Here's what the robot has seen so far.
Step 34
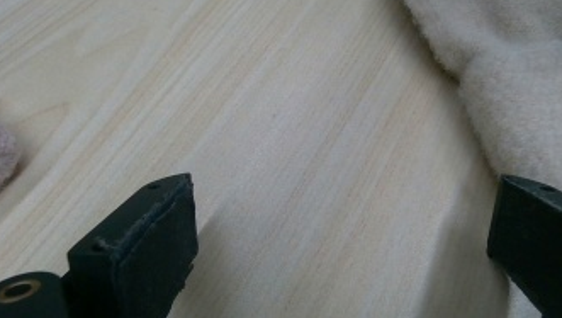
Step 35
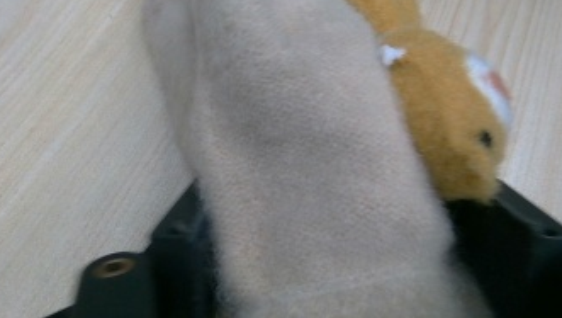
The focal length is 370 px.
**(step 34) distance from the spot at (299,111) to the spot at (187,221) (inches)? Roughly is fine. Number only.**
2

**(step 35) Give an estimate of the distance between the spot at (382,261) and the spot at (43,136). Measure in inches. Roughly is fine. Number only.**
4

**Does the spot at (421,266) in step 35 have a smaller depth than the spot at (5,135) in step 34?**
yes

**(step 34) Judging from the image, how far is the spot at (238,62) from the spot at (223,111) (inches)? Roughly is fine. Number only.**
1

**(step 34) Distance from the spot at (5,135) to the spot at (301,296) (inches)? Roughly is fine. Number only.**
4

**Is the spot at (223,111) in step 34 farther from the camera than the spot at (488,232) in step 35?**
yes

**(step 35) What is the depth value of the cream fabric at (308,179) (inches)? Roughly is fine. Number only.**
3

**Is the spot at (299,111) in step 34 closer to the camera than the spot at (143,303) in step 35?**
no

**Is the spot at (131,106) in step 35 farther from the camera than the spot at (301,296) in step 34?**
yes

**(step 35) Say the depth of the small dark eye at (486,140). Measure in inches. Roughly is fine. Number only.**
3

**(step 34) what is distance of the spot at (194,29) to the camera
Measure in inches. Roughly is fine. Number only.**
6

